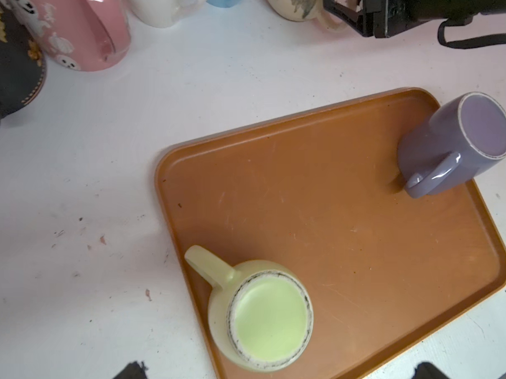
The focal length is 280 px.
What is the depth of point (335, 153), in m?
0.338
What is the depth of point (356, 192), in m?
0.334
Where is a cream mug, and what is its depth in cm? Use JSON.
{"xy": [259, 304], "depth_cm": 18.0}
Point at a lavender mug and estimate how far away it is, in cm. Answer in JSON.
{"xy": [459, 142], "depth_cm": 28.4}
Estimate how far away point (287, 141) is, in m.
0.326
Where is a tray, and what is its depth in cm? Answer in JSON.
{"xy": [284, 190], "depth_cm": 31.1}
